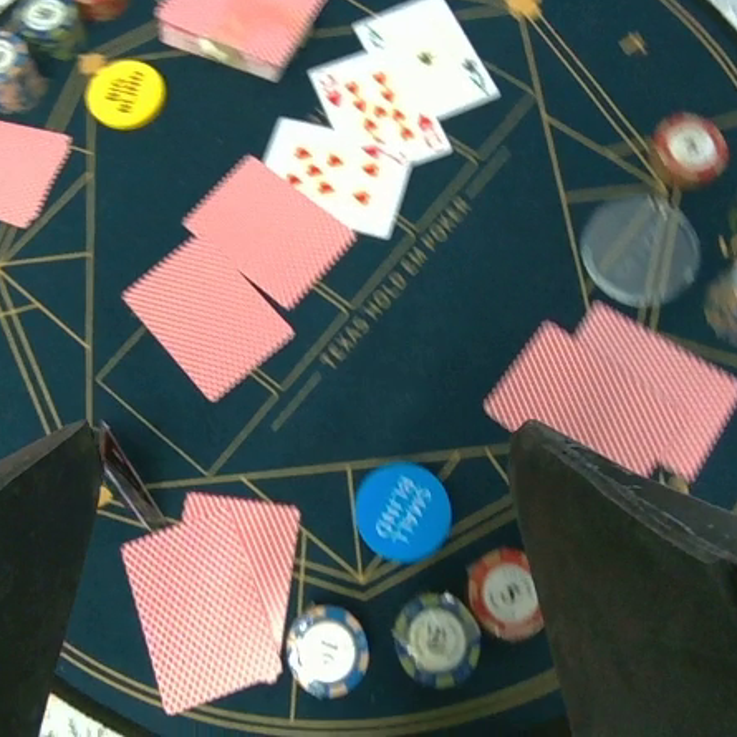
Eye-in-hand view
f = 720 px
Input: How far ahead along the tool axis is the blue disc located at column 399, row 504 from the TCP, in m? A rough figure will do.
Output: 0.10 m
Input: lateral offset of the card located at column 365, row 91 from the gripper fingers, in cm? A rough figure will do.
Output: right by 4 cm
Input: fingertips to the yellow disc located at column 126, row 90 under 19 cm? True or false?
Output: false
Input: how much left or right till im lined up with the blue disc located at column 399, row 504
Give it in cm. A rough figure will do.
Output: right by 5 cm
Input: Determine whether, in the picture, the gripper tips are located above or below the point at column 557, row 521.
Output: above
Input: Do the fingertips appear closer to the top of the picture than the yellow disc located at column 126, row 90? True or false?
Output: false
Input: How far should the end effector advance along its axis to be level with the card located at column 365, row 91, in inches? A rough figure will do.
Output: 13 in
